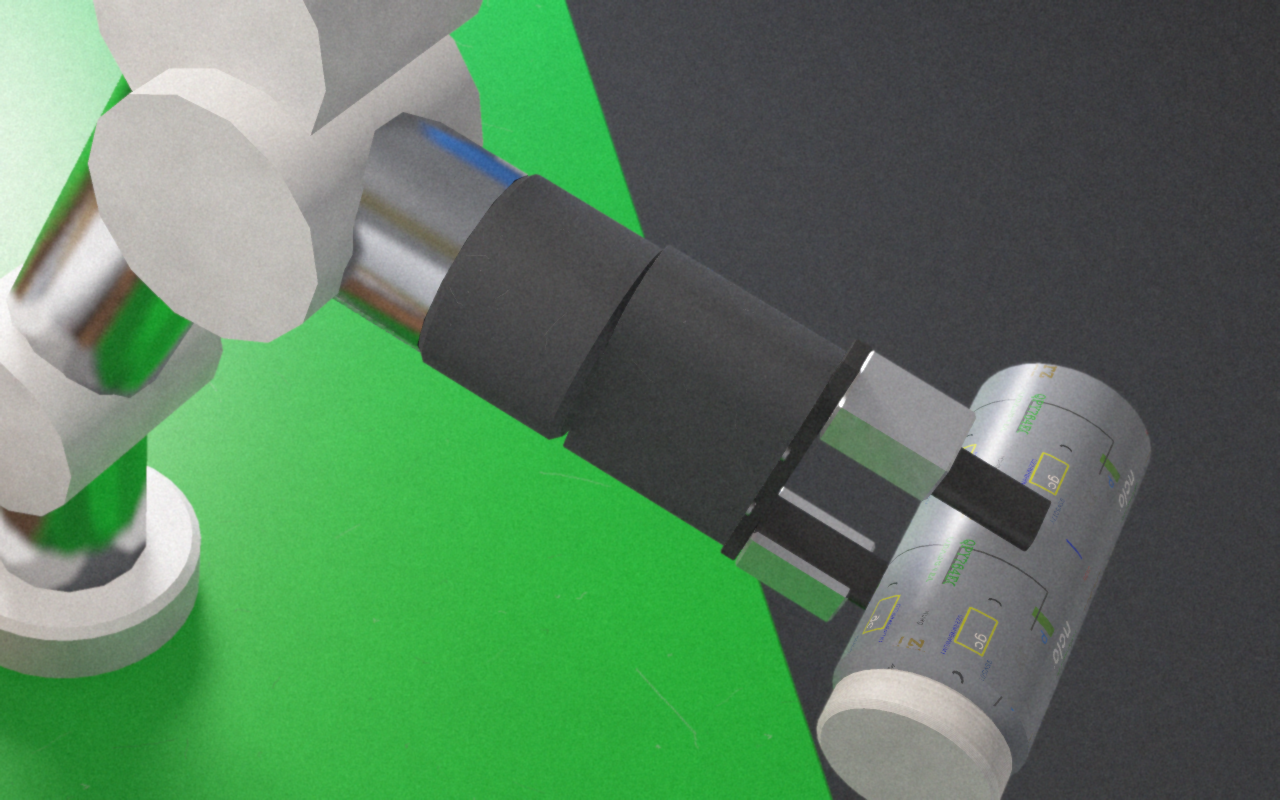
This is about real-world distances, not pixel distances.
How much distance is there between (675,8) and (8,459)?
79.66 inches

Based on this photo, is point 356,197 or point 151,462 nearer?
point 356,197

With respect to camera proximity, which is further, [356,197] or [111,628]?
[111,628]

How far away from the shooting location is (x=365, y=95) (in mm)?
561

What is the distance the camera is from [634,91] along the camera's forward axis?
2462mm

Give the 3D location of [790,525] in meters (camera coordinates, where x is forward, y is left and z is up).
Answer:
(0.602, -0.050, -0.042)

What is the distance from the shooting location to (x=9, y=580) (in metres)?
0.801

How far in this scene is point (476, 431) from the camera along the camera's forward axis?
971mm

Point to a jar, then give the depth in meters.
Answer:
(986,601), 0.531 meters

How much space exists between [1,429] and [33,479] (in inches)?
0.95

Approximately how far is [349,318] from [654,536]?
219mm

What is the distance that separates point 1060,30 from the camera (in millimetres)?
2806

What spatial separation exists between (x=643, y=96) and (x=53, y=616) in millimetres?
1760

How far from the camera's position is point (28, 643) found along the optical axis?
2.589 ft

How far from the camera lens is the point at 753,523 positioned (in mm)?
602

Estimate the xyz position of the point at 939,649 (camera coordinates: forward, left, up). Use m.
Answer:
(0.519, -0.086, -0.071)

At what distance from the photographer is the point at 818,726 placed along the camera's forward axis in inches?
21.13

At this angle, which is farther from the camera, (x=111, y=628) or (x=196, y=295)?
(x=111, y=628)
